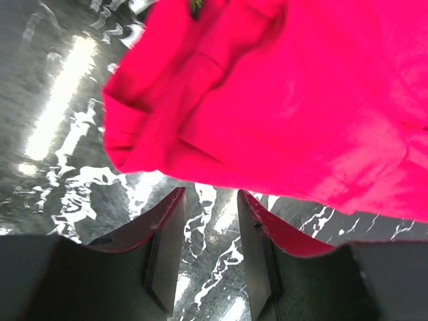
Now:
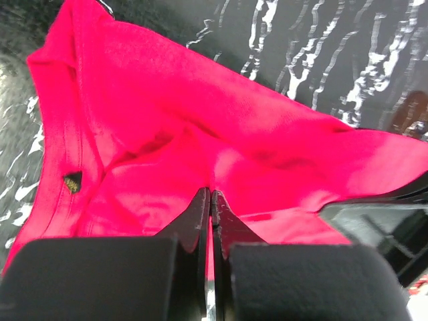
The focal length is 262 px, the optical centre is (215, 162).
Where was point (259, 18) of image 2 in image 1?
out of view
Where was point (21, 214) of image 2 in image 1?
[132, 32]
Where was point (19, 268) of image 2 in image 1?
on the gripper
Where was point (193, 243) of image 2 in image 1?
on the gripper
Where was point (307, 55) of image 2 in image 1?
out of view
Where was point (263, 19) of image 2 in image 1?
out of view
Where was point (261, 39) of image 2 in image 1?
out of view
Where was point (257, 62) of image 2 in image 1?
out of view
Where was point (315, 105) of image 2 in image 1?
out of view
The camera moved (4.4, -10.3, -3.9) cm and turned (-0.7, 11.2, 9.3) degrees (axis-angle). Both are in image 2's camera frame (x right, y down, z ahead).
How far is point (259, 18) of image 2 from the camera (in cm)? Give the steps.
Match in image 1: out of view, so can't triangulate
Depth by eye: about 21.7 cm
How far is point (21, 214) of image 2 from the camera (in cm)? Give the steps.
Match in image 1: (132, 32)
Lens distortion: small
With the camera's turn undone = (132, 32) rotated by (0.7, -11.2, -9.3) degrees = (47, 36)
Disparity in y = 36 - 214 = -178 px
Pixels from centre = 36 - 162 = -126 px
Depth = (focal length * move down - pixels from centre * move ahead) / disparity = (262 * (-10.3) - (-126) * (-3.9)) / (-178) = (-2698.6 - 491.4) / (-178) = -3190 / (-178) = 17.9 cm
